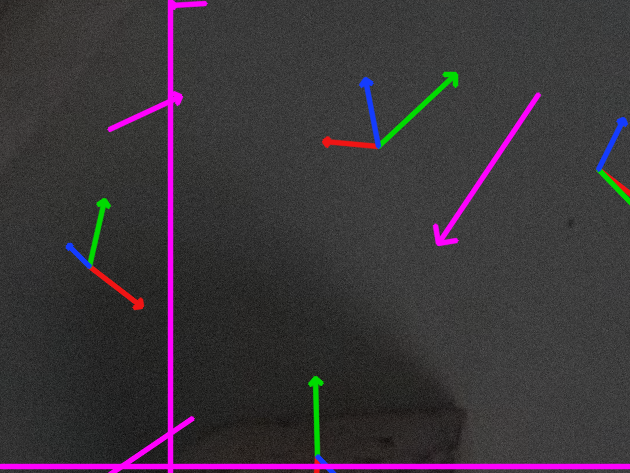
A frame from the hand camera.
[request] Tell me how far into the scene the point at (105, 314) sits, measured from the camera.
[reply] ~235 mm.
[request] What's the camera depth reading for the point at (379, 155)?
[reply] ~226 mm.
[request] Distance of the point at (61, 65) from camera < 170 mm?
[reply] No.
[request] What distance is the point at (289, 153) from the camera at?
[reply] ~229 mm.
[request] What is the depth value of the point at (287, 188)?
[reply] ~229 mm.
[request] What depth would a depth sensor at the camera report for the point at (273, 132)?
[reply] ~229 mm.
